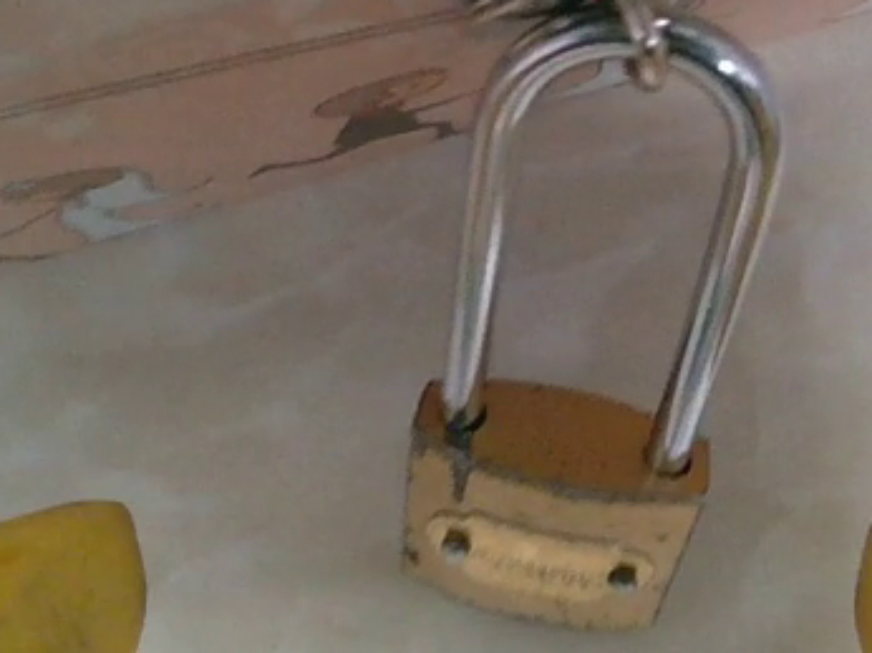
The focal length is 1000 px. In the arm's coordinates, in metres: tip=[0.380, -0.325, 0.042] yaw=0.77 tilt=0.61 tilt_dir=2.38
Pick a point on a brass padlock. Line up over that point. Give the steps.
Brass padlock: pixel (555, 497)
Spot straight below the gripper: (502, 545)
Offset right in the picture ≈ 0.005 m
Offset up in the picture ≈ 0.005 m
Picture right, in the arm's axes = (cos(yaw), sin(yaw)) = (cos(0.77), sin(0.77)) = (0.718, 0.696)
Picture up, in the arm's axes = (-sin(yaw), cos(yaw)) = (-0.696, 0.718)
Move = offset right * picture right + offset up * picture up = 0.005 * (0.718, 0.696) + 0.005 * (-0.696, 0.718) = (0.000, 0.007) m
New position = tip + move = (0.380, -0.325) + (0.000, 0.007) = (0.380, -0.318) m
Distance to move = sqrt(0.000^2 + 0.007^2) = 0.007 m
Lined up before moving (within 0.02 m)? 0.007 < 0.02, so yes
